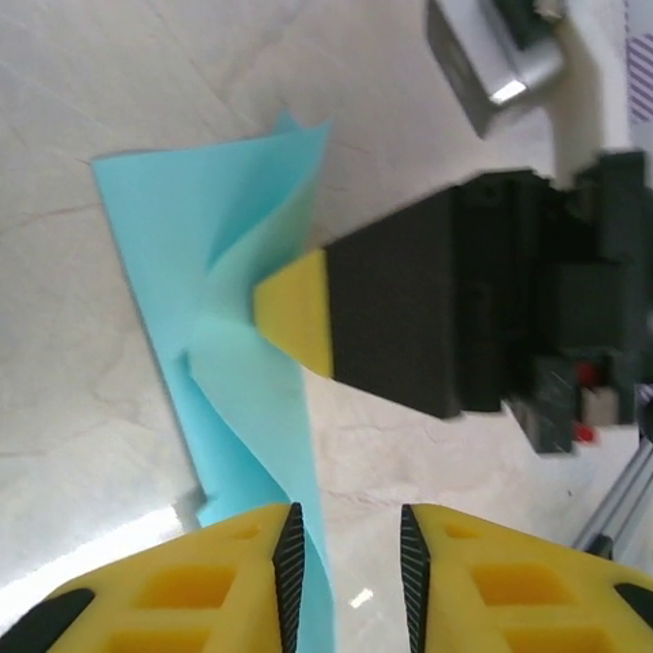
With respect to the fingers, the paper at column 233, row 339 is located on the left.
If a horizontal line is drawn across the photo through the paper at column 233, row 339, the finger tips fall below it.
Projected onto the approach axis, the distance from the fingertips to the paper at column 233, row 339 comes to 0.08 m.
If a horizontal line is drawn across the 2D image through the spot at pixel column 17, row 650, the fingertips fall above it.
